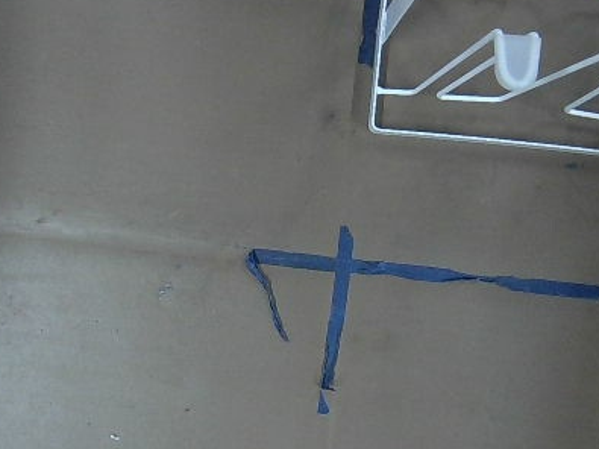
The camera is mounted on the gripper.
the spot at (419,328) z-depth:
482 mm
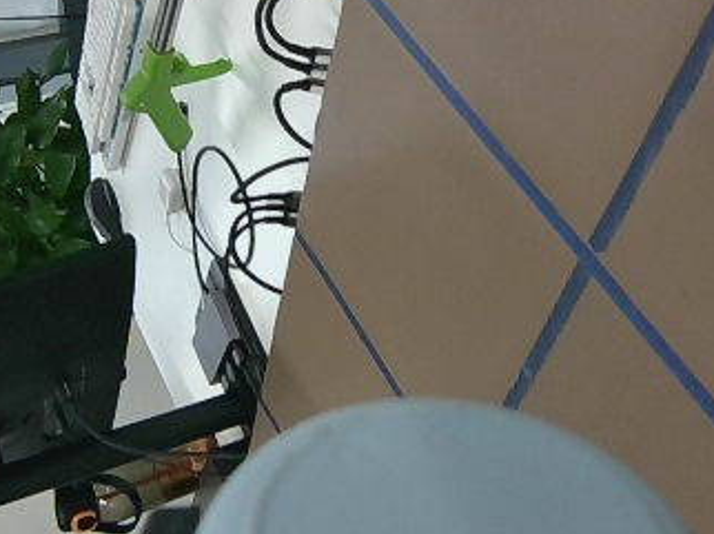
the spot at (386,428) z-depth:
143 mm
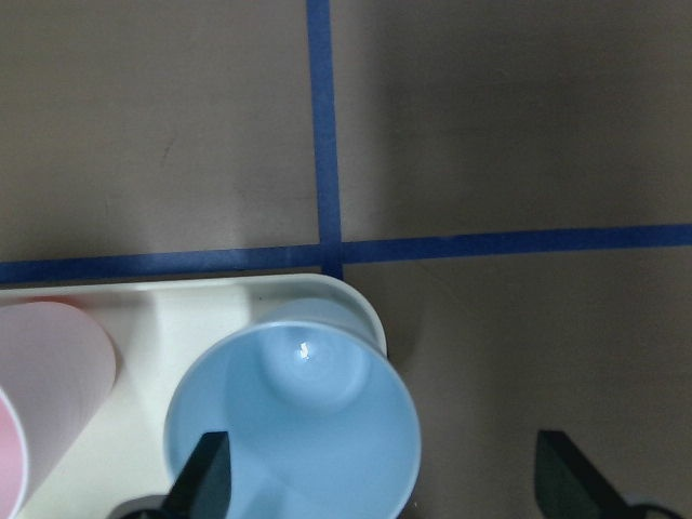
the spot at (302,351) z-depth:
231 mm
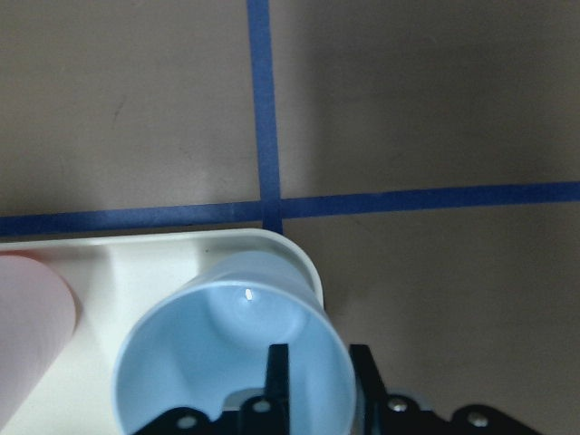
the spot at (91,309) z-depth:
212 mm
